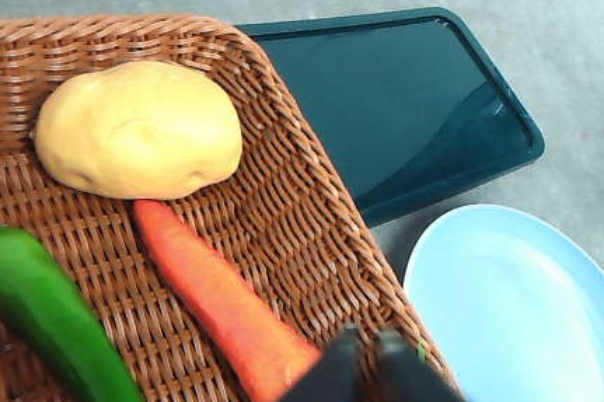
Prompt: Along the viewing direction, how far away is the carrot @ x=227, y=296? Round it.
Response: 29 cm

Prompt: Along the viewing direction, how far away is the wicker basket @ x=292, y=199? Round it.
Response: 34 cm

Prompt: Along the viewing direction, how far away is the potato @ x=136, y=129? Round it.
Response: 28 cm

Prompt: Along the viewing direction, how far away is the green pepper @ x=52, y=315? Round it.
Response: 25 cm

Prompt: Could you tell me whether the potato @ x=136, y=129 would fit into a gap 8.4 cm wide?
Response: yes

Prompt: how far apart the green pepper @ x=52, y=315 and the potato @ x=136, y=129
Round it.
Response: 9 cm

